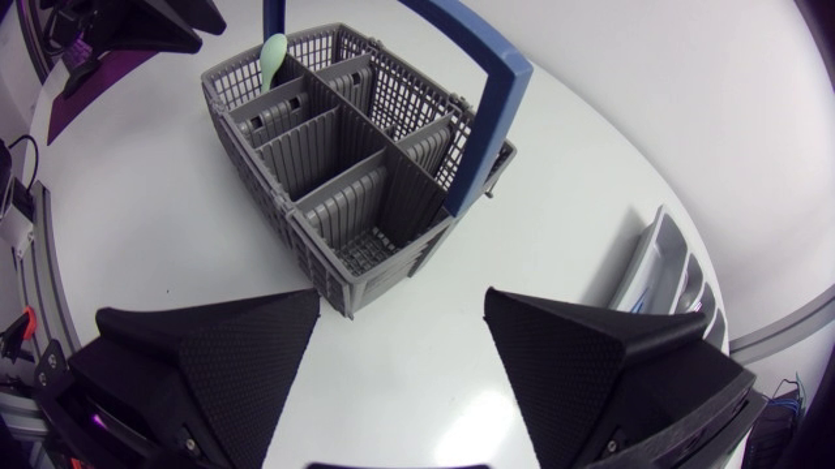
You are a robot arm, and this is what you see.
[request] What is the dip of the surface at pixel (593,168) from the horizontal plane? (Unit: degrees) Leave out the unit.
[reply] 0
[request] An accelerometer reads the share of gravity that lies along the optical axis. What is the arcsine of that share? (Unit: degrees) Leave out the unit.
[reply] 61
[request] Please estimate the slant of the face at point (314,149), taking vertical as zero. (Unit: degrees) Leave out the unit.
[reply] 7
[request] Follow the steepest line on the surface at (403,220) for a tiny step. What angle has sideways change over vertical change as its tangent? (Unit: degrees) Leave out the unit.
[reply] 4
